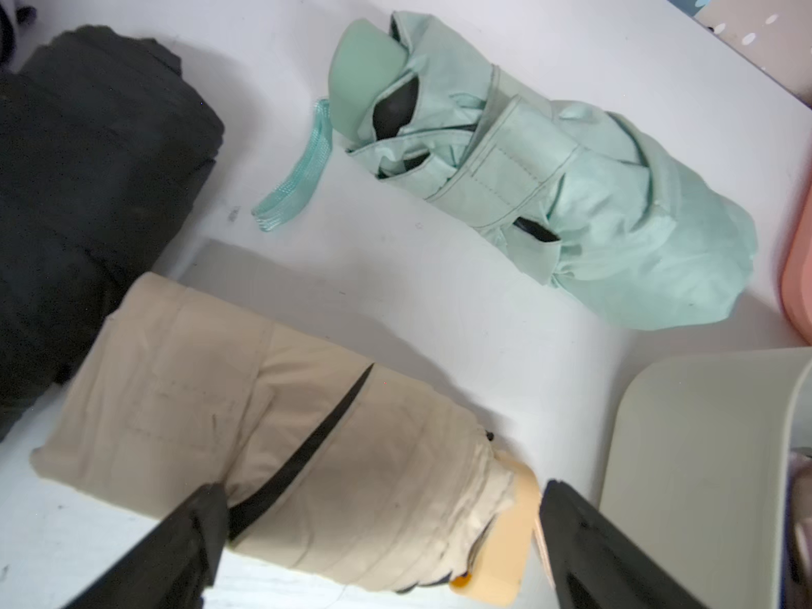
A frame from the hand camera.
<question>Find: distance between gripper tips and the beige umbrella @ 297,444.</question>
<answer>around 0.031 meters</answer>
<question>Find: distance between gripper tips and the cream storage box @ 698,454.</question>
<answer>around 0.140 meters</answer>
<question>Find: distance between gripper tips and the mint umbrella @ 564,197.</question>
<answer>around 0.116 meters</answer>
